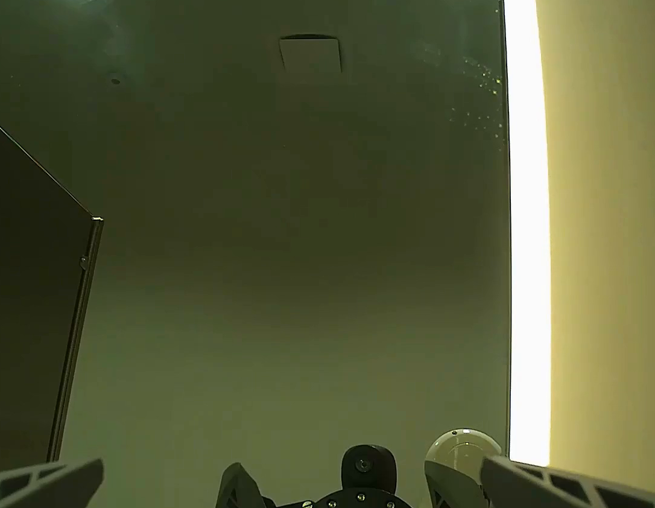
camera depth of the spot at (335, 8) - 1.47 m
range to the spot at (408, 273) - 1.51 m
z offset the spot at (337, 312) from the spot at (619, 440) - 1.24 m
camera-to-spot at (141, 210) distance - 1.63 m
